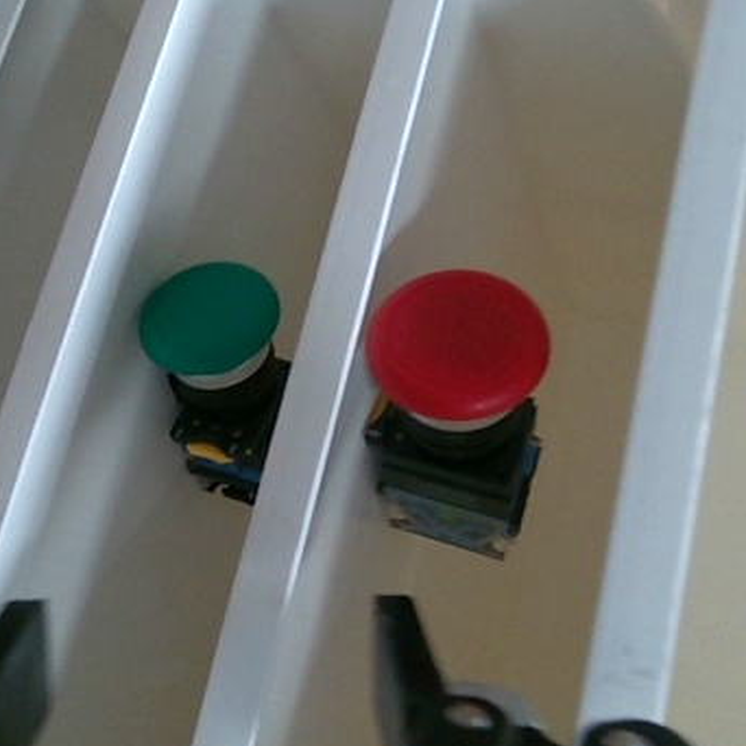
[request] Which has fewer pixel columns between it and the image's left edge: the green-capped button located at 210,323 or the red button located at 456,356?
[reply] the green-capped button
[request] Is it wrong to say the red button located at 456,356 isn't to the left of the green-capped button located at 210,323?
[reply] no
